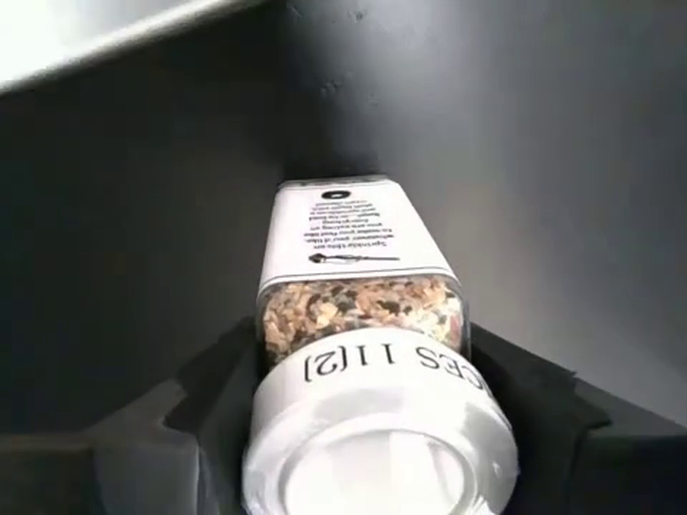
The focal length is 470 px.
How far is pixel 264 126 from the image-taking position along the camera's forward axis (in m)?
0.17

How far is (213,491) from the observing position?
0.223 ft

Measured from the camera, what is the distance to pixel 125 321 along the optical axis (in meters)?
0.20

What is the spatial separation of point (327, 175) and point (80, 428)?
6.84 inches

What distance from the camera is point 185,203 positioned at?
0.588 feet

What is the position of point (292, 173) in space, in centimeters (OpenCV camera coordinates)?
(-2.0, -3.2, 17.7)

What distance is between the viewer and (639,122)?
0.18 m

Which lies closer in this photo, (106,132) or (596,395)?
(596,395)

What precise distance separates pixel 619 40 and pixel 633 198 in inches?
2.34

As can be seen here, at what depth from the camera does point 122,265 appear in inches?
7.39

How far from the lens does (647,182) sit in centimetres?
18.6

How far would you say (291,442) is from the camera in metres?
0.07

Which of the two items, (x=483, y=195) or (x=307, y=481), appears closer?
(x=307, y=481)

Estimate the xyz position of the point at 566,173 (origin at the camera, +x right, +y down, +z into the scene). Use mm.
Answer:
(85, -32, 183)

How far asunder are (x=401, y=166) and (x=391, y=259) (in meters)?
0.09

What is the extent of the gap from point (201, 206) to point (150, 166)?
0.078 ft

